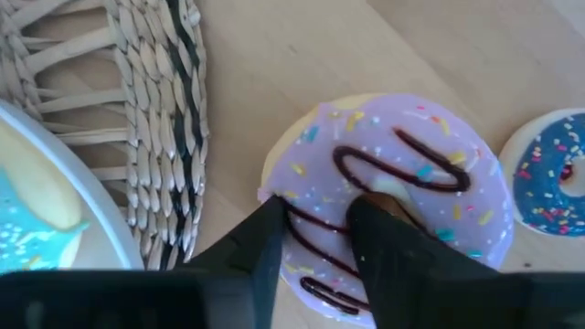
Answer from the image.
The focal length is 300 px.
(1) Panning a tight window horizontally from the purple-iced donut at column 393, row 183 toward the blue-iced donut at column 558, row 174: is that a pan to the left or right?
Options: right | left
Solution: right
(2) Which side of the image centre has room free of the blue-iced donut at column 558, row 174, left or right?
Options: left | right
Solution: left
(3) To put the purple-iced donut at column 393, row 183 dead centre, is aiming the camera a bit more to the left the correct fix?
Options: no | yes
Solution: no
